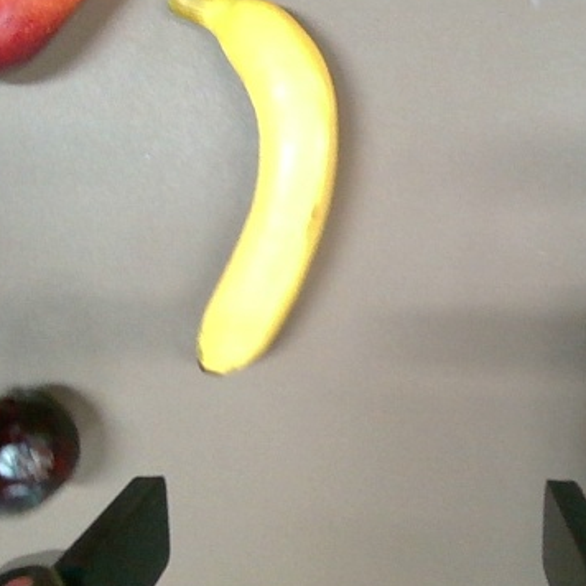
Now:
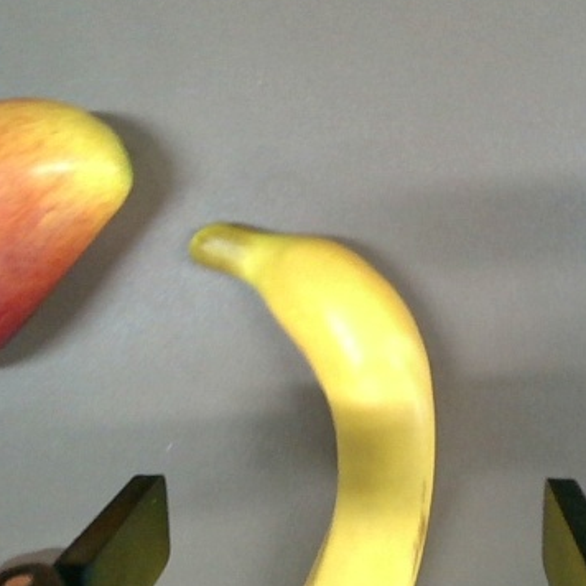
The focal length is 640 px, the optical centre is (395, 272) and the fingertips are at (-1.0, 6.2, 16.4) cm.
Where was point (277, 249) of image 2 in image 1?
[230, 2]
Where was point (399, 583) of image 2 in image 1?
[297, 251]
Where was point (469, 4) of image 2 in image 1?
out of view
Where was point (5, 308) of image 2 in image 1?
[31, 19]
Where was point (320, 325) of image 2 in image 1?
[256, 64]
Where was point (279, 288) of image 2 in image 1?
[228, 34]
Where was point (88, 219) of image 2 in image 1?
out of view
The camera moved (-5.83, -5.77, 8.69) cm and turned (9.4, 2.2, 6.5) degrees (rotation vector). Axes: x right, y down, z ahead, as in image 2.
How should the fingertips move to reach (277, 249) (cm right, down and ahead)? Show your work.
Match in image 1: (230, 2)
Lens distortion: small
Corrected for the turn = (230, 2) rotated by (-9.4, -2.2, -6.5) degrees = (190, 137)
Parallax in y = 137 - 249 = -112 px
Pixels from centre = 137 - 272 = -135 px
Depth = (focal length * move down - pixels from centre * move ahead) / parallax = (640 * (-5.77) - (-135) * 8.69) / (-112) = (-3692.8 - (-1173.15)) / (-112) = -2519.65 / (-112) = 22.5 cm
Right of the camera = (x - centre x) * depth / focal length = (277 - 395) * 22.5 / 640 = -4.1 cm
Down from the camera = (y - centre y) * depth / focal length = (249 - 272) * 22.5 / 640 = -0.8 cm
From the fingertips = (right, down, depth) - fingertips = (-4.1, -0.8, 22.5) - (-1.0, 6.2, 16.4) = (-3.1, -7.0, 6.1) cm
Is that point where the fingertips would close? no
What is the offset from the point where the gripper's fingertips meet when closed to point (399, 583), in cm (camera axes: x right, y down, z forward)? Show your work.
Match in image 1: (297, 251)
Lens distortion: small
Corrected for the turn = (297, 251) rotated by (-9.4, -2.2, -6.5) degrees = (275, 369)
Parallax in y = 369 - 583 = -214 px
Pixels from centre = 369 - 272 = 97 px
Depth = (focal length * move down - pixels from centre * move ahead) / parallax = (640 * (-5.77) - 97 * 8.69) / (-214) = (-3692.8 - 842.93) / (-214) = -4535.73 / (-214) = 21.2 cm
Right of the camera = (x - centre x) * depth / focal length = (399 - 395) * 21.2 / 640 = 0.1 cm
Down from the camera = (y - centre y) * depth / focal length = (583 - 272) * 21.2 / 640 = 10.3 cm
From the fingertips = (right, down, depth) - fingertips = (0.1, 10.3, 21.2) - (-1.0, 6.2, 16.4) = (1.1, 4.1, 4.8) cm
Is that point where the fingertips would close? no
